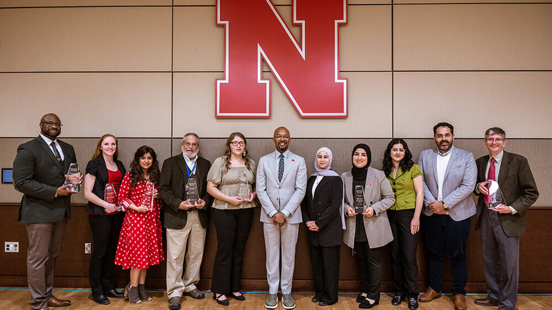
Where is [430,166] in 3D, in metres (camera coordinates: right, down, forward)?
(1.67, 0.13, 3.37)

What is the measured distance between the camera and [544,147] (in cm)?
374

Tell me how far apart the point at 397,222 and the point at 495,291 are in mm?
1233

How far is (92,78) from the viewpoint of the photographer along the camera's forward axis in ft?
12.9

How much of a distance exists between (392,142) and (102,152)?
124 inches

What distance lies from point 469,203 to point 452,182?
0.28 m

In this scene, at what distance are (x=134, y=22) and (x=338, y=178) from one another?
3.15 metres

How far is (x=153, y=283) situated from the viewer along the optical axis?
3721mm

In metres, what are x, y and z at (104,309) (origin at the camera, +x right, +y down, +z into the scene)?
(-1.71, 1.55, 3.13)

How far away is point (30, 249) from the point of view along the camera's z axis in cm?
305

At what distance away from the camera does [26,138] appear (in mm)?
3893

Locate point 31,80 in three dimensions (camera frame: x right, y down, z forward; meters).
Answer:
(-3.07, -0.94, 3.93)

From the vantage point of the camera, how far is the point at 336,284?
3.22 metres

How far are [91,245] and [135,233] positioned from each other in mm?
1048

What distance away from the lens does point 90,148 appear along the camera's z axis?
3.88 metres

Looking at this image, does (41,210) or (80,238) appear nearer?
(41,210)

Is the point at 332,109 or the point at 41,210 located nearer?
the point at 41,210

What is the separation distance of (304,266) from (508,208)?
7.17 feet

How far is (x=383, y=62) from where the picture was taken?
3838 mm

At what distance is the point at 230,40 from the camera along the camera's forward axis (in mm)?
3844
